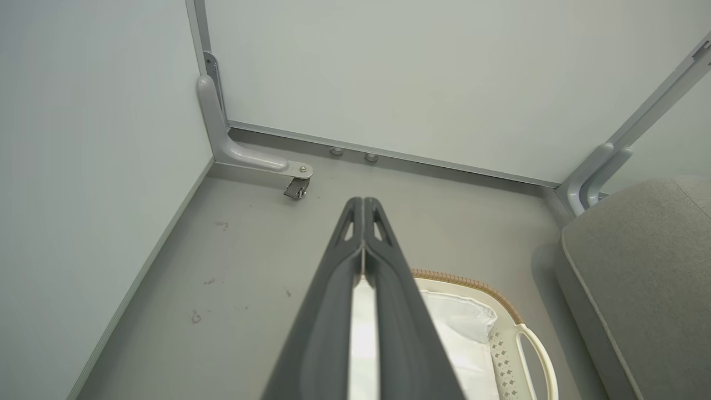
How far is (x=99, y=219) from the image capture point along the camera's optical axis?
0.29m

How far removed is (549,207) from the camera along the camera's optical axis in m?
0.81

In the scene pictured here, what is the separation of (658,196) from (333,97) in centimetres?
61.4

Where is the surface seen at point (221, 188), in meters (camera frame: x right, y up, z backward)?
(-0.307, 0.005, -0.617)

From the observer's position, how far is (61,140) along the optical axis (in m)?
0.23

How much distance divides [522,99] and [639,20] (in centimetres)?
23.2

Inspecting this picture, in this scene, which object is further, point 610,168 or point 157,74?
point 610,168

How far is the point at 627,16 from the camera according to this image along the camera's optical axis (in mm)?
460

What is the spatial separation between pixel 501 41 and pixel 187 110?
1.898 ft

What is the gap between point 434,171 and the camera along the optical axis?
32.04 inches

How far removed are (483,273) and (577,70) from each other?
18.51 inches

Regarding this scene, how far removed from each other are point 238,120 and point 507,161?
0.70 meters

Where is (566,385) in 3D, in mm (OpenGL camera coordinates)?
(387, -359, -470)

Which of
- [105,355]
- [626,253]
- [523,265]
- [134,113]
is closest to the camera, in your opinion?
[134,113]

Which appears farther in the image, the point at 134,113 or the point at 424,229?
the point at 424,229

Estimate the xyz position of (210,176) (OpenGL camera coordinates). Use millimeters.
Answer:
(-342, 33, -634)

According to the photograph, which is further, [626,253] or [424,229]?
[424,229]

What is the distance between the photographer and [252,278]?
49.7 centimetres

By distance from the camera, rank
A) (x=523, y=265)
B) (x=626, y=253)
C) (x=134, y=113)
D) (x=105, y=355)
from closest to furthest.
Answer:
1. (x=134, y=113)
2. (x=105, y=355)
3. (x=626, y=253)
4. (x=523, y=265)

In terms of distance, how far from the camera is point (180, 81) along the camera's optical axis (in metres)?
0.40

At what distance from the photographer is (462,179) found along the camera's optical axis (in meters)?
0.82

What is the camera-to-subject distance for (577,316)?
1.668ft

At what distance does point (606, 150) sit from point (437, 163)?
0.42 metres
